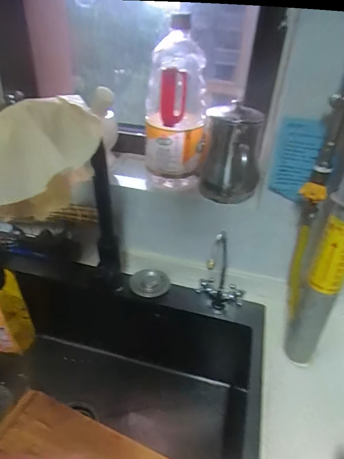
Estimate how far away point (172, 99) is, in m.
0.569
